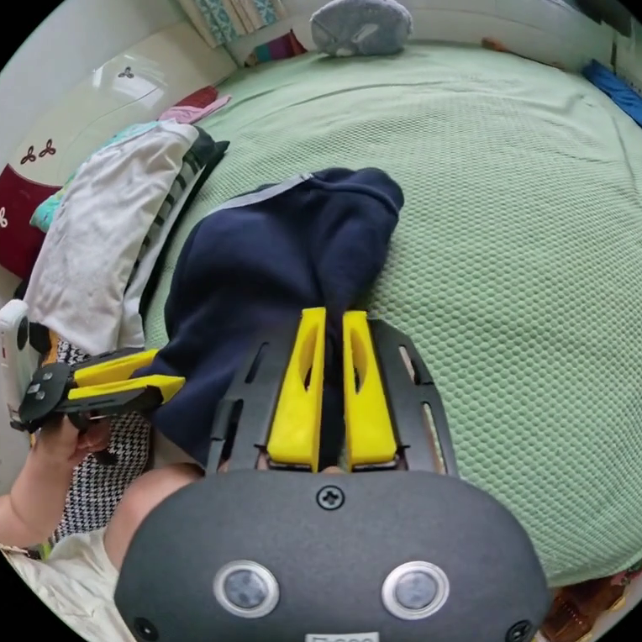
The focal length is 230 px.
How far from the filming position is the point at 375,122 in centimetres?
28.4

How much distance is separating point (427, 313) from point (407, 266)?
4.6cm

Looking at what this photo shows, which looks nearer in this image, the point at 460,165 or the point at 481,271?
the point at 481,271

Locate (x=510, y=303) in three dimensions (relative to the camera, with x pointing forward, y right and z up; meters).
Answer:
(0.147, 0.149, 0.014)

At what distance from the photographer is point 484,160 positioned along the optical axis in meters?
0.20

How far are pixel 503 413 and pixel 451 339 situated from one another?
6.8cm

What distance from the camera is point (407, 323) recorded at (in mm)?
176

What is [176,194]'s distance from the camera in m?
0.30

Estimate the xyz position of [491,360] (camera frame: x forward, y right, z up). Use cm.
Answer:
(14.2, 12.4, -3.0)

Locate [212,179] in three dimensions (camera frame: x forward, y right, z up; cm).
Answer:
(37.1, -20.9, 26.4)

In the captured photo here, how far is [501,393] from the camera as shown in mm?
132

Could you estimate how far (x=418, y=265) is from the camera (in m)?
0.19

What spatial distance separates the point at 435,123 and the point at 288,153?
0.23m

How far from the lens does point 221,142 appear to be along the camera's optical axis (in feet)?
1.24

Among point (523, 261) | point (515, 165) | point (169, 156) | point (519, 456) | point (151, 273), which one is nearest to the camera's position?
point (519, 456)

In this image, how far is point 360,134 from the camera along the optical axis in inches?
11.12

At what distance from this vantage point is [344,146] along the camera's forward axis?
11.07 inches

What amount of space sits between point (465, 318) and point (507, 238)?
0.304 ft

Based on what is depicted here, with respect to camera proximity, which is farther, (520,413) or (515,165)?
(515,165)

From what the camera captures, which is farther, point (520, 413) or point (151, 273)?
point (151, 273)

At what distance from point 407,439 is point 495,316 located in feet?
0.48

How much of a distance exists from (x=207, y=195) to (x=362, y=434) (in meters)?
0.44

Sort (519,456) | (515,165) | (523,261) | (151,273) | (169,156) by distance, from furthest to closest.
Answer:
1. (151,273)
2. (169,156)
3. (515,165)
4. (523,261)
5. (519,456)
